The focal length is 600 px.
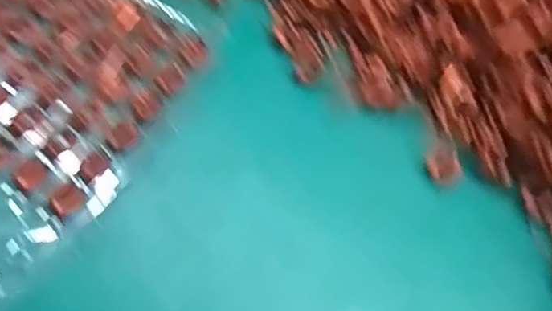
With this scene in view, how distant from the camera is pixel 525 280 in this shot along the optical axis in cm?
48.3

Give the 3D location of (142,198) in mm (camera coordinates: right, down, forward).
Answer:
(-101, 33, 449)

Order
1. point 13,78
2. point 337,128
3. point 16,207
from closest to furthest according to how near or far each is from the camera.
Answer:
point 16,207
point 13,78
point 337,128

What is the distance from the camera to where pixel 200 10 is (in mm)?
527

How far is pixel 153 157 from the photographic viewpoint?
45.8 cm

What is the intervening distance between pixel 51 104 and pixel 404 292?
12.09 inches

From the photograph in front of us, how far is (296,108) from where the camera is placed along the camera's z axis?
0.507 metres

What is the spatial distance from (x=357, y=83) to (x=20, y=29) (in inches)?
11.43

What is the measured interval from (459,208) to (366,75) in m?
0.130

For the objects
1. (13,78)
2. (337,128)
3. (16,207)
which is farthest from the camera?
(337,128)

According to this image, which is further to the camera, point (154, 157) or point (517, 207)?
point (517, 207)

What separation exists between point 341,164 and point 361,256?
7.3 centimetres

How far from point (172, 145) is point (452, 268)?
231mm

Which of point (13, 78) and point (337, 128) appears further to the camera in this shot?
point (337, 128)

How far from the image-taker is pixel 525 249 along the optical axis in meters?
0.494

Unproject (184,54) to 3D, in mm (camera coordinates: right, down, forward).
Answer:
(-77, -85, 500)

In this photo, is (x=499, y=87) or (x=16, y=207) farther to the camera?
(x=499, y=87)

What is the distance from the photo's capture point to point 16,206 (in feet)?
1.372

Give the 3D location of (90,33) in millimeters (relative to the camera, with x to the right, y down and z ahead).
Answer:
(-158, -104, 494)

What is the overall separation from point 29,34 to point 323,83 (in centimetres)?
25.2

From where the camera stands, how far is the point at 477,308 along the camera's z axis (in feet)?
1.556

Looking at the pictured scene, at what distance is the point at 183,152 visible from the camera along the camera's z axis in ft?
1.530

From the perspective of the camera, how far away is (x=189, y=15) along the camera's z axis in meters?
0.523
